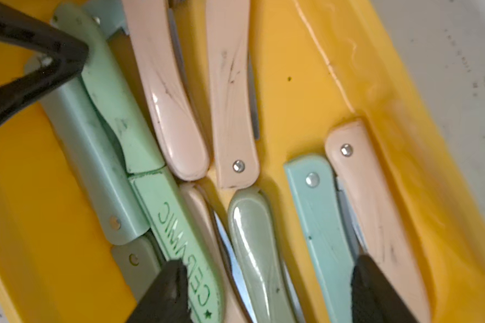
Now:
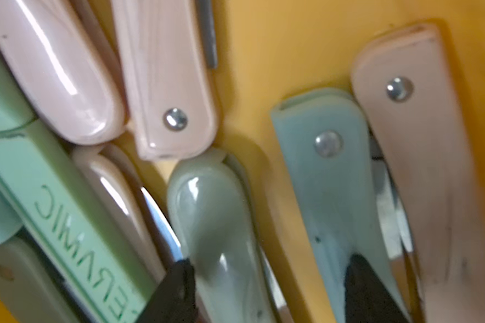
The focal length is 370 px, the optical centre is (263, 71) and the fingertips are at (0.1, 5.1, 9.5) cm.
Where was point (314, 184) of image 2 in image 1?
[306, 203]
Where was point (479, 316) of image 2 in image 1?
[406, 282]
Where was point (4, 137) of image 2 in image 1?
[150, 174]
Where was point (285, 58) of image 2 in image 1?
[291, 136]
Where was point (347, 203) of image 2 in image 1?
[324, 215]
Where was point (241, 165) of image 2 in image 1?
[267, 194]
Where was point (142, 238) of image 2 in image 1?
[212, 238]
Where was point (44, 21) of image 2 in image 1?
[179, 116]
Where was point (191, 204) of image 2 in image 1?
[243, 215]
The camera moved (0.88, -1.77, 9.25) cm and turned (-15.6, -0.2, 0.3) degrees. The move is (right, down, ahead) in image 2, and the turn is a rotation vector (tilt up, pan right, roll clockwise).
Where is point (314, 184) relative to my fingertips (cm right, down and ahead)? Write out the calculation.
Match in image 1: (306, 203)
Lens distortion: small, but non-square pixels can throw off triangulation
Estimated depth ~ 9.3 cm
Right of the camera ~ 1.3 cm
Down from the camera ~ 2.6 cm
From the fingertips = (right, down, depth) - fingertips = (1.3, 2.6, 9.3) - (0.1, 5.1, 9.5) = (1.2, -2.5, -0.2) cm
Would closing now pinch that exact spot? no
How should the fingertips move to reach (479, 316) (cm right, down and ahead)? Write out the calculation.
Match in image 1: (406, 282)
Lens distortion: small
Without the rotation = (406, 282) rotated by (15.6, 0.2, -0.3) degrees = (393, 163)
Parallax in y = 163 - 316 = -153 px
Pixels from centre = 163 - 71 = 92 px
Depth = (focal length * move down - pixels from centre * move ahead) / parallax = (370 * (-1.77) - 92 * 9.25) / (-153) = (-654.9 - 851) / (-153) = -1505.9 / (-153) = 9.8 cm
Right of the camera ~ 5.8 cm
Down from the camera ~ 6.1 cm
From the fingertips = (right, down, depth) - fingertips = (5.8, 6.1, 9.8) - (0.1, 5.1, 9.5) = (5.7, 1.0, 0.3) cm
Would closing now pinch that exact spot? no
